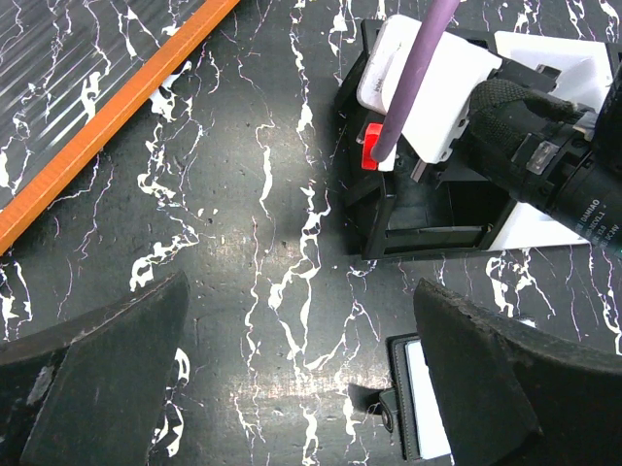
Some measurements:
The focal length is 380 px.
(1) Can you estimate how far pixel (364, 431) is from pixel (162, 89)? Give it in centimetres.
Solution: Around 33.4 cm
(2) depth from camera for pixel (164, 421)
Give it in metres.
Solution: Around 0.281 m
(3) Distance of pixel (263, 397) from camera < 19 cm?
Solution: No
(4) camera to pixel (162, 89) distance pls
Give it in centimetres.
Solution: Around 32.1 cm
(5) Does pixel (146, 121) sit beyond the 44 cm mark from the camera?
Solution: No
